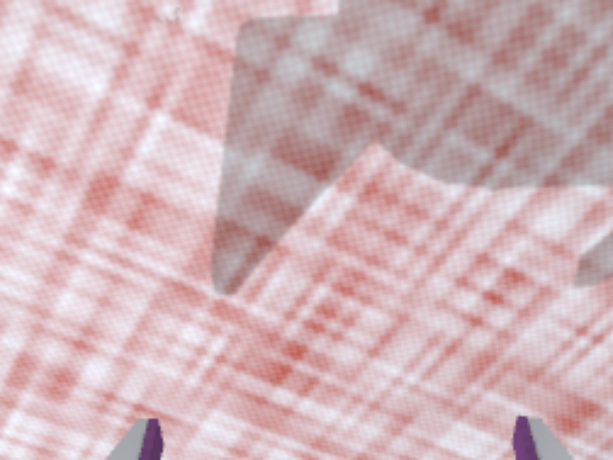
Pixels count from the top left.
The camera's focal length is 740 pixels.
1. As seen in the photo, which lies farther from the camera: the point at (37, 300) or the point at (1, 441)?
Of the point at (37, 300) and the point at (1, 441), the one farther from the camera is the point at (1, 441).
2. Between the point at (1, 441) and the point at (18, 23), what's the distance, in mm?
The point at (1, 441) and the point at (18, 23) sit about 99 mm from each other.
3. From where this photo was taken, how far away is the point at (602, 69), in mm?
The distance from the camera to the point at (602, 69) comes out to 117 mm.
